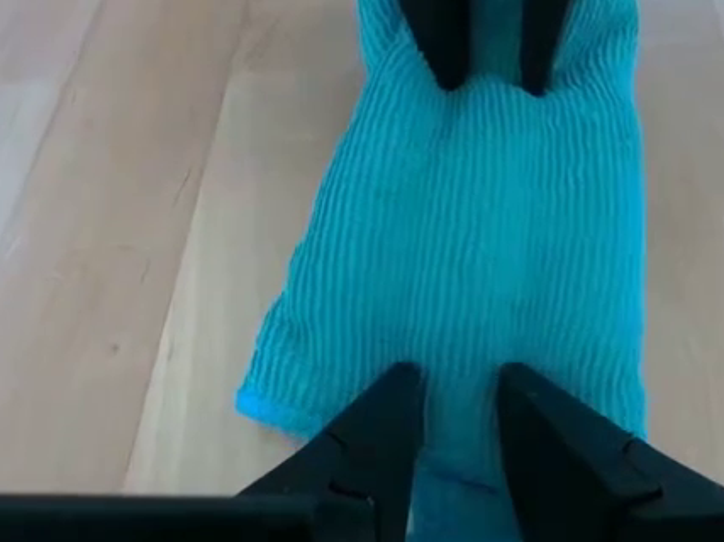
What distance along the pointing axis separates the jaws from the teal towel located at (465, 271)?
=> 14 mm forward.
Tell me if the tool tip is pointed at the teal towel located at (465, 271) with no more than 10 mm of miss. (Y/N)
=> N
